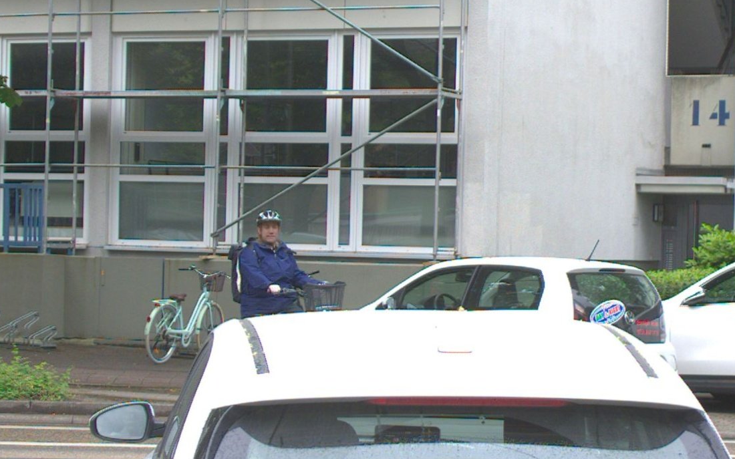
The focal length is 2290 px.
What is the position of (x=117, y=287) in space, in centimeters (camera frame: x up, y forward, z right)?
(-76, 3013, -329)

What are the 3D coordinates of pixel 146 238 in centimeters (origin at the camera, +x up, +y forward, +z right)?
(-13, 3127, -301)

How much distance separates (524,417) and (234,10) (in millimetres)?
25764

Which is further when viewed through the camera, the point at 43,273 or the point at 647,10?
the point at 647,10

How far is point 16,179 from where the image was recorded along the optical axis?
32.2 metres

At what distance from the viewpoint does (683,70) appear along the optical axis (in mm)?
36139

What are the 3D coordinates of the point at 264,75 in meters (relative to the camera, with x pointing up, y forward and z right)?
(2.03, 30.57, -1.38)

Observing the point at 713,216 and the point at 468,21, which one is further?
the point at 713,216

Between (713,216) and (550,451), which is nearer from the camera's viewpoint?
(550,451)

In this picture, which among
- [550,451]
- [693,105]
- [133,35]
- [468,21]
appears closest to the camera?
[550,451]

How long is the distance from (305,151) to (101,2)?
18.9ft

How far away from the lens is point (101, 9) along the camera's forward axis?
31.5 metres

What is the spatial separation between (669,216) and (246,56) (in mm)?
7044

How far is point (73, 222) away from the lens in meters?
31.9

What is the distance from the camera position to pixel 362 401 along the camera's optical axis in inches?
206

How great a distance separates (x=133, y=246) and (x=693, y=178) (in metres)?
8.85

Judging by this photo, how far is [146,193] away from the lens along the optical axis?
3153cm

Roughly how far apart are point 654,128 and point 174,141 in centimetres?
787

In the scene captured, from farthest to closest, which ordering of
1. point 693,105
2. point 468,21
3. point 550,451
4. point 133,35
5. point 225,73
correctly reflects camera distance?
point 693,105, point 225,73, point 133,35, point 468,21, point 550,451

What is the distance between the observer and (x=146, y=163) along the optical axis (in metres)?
31.9

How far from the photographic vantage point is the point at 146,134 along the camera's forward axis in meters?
31.3

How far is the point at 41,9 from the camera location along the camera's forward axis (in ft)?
105

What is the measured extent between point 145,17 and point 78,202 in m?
2.83
